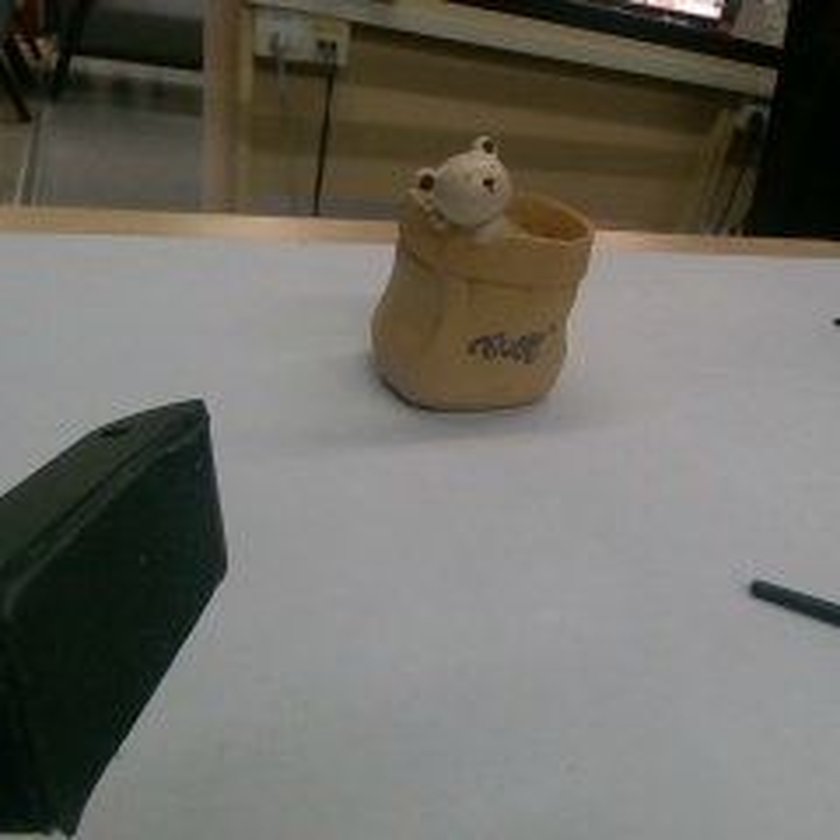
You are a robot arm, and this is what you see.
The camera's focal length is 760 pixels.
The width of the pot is 0.07 meters.
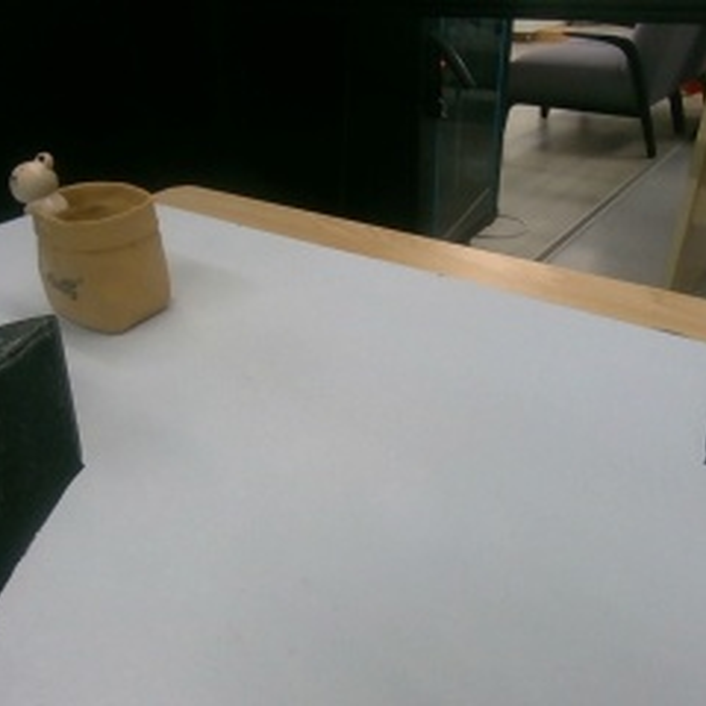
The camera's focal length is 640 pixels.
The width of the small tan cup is 0.08 meters.
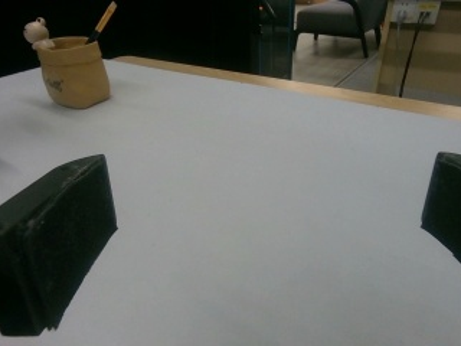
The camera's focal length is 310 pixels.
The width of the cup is 0.08 meters.
